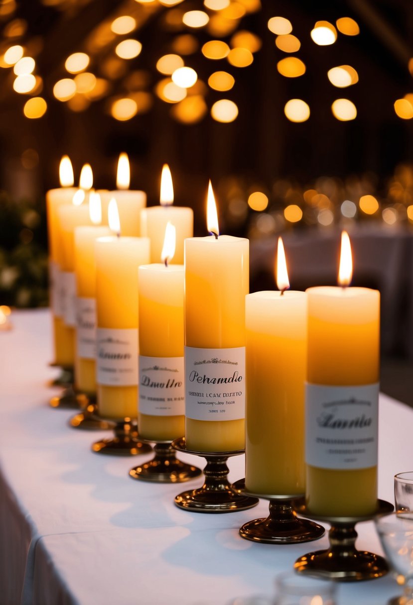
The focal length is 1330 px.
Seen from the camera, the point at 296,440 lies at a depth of 45 inches.
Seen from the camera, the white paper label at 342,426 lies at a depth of 42 inches.
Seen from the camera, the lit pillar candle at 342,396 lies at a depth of 42 inches.
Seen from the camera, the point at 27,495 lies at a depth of 52 inches.
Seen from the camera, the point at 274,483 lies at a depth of 45 inches.
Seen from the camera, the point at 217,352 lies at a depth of 48 inches.
